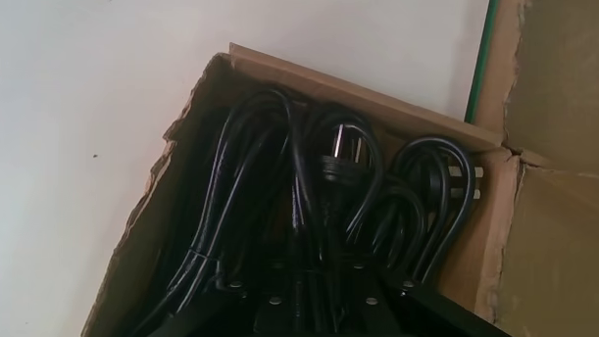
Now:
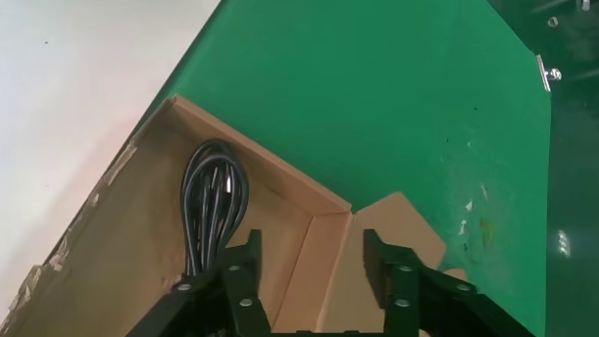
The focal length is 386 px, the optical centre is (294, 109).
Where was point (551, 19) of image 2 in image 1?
out of view
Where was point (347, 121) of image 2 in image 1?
out of view
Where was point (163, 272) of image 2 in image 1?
[563, 38]
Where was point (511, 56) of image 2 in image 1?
out of view
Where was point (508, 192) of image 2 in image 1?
out of view
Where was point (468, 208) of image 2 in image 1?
out of view
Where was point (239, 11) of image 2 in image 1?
out of view
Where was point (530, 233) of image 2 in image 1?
out of view
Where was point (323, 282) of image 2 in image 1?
out of view
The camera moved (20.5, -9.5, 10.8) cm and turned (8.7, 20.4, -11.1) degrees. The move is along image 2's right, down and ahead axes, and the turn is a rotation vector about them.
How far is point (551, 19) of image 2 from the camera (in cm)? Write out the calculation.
In image 1: out of view, so can't triangulate
Estimated depth: about 251.6 cm
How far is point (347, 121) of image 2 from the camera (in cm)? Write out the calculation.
In image 1: out of view, so can't triangulate
Estimated depth: about 42.9 cm
